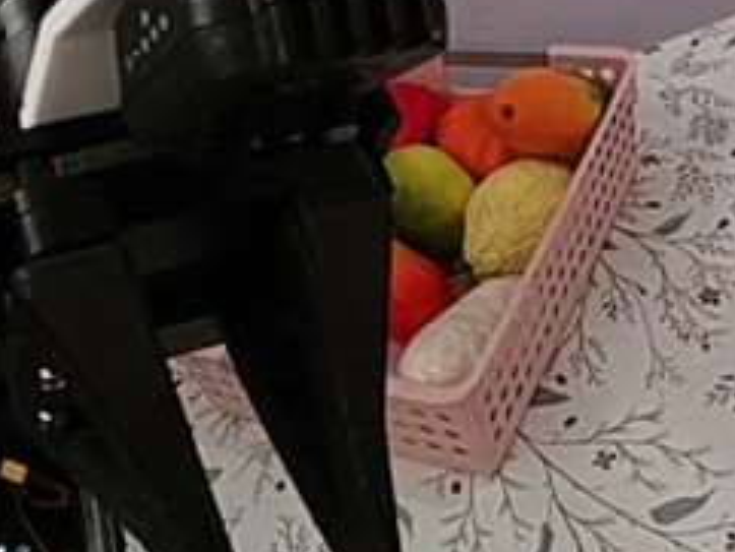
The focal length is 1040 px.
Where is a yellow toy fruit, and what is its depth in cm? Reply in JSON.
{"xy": [513, 208], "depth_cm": 59.4}
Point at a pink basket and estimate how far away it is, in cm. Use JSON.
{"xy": [458, 425], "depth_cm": 51.6}
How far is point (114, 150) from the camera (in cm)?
18.6
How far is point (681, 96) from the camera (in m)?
0.73
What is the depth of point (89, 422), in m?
0.20
